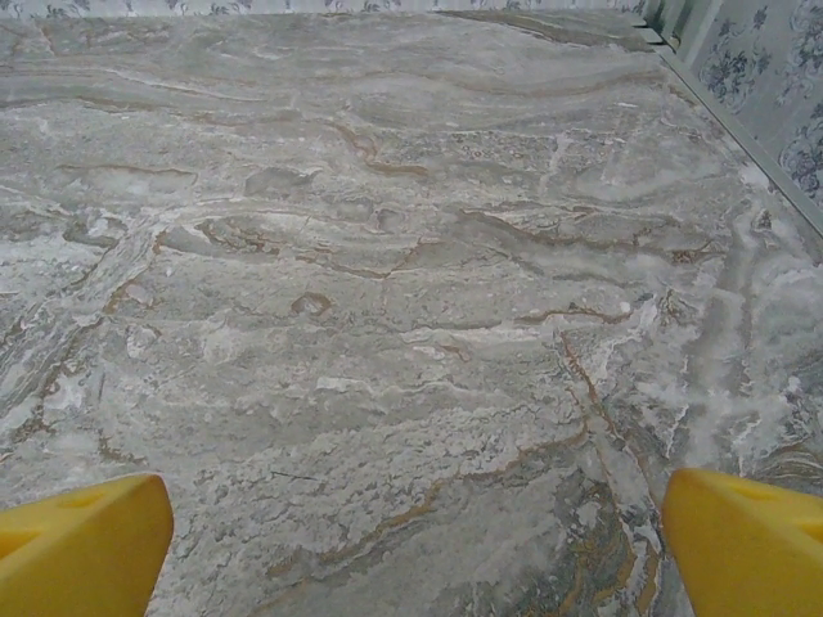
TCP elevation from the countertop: 5.9 cm
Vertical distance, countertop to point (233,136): 0.0 cm
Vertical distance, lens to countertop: 15.4 cm
